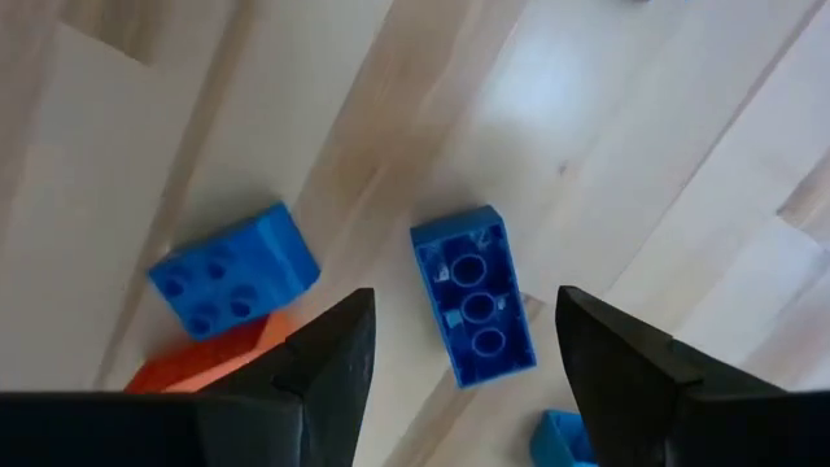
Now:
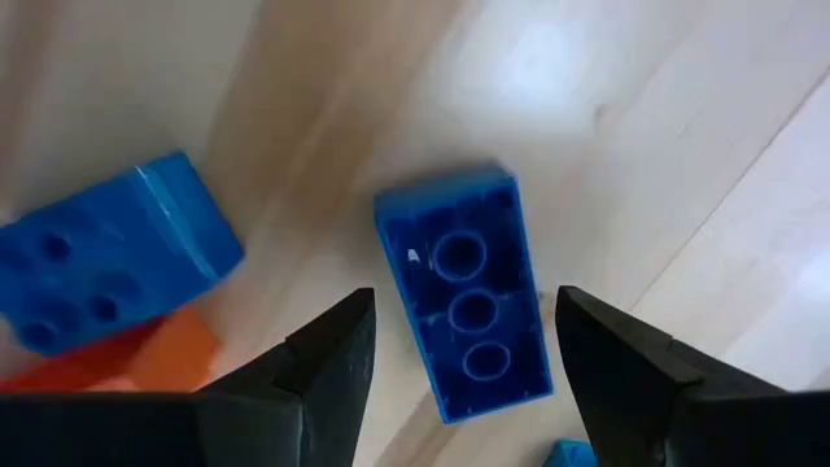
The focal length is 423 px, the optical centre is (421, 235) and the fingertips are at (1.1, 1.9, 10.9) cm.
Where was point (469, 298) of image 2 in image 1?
[475, 298]
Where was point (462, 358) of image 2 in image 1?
[471, 340]
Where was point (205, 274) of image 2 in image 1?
[296, 286]
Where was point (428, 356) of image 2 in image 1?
[448, 339]
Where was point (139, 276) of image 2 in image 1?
[256, 288]
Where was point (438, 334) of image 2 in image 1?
[455, 323]
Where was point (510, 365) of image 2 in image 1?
[504, 345]
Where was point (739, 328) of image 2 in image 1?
[689, 308]
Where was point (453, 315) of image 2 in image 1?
[464, 310]
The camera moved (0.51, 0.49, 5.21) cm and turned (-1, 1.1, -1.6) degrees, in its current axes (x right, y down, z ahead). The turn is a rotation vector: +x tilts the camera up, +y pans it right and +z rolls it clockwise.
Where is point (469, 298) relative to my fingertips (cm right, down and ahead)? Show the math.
In image 1: (475, 298)
Lens distortion: small
With the camera's turn undone = (475, 298) rotated by (1, -1.1, 1.6) degrees = (465, 292)
Parallax in y = 292 - 298 = -6 px, too small to triangulate
Depth: about 10.6 cm
Right of the camera = (x - centre x) * depth / focal length = (469 - 421) * 10.6 / 423 = 1.2 cm
Down from the camera = (y - centre y) * depth / focal length = (298 - 235) * 10.6 / 423 = 1.6 cm
From the fingertips = (right, down, depth) - fingertips = (1.2, 1.6, 10.6) - (1.1, 1.9, 10.9) = (0.1, -0.3, -0.3) cm
If I closed now, would that point be between the fingertips? yes
